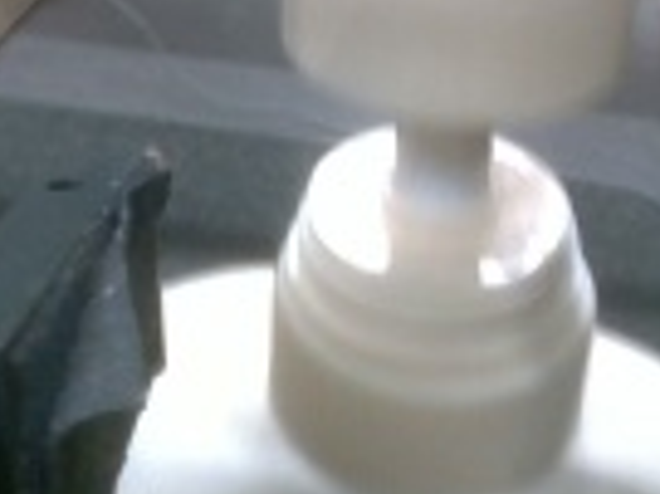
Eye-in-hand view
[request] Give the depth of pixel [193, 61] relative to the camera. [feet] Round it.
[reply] 6
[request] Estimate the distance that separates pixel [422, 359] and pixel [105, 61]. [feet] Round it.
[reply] 6
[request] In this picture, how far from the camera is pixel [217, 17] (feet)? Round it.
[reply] 6
